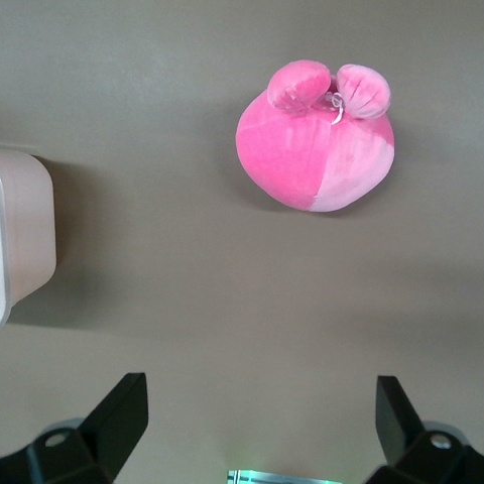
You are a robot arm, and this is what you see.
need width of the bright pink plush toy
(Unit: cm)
17.4 cm.

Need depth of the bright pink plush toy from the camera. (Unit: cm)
39.3 cm.

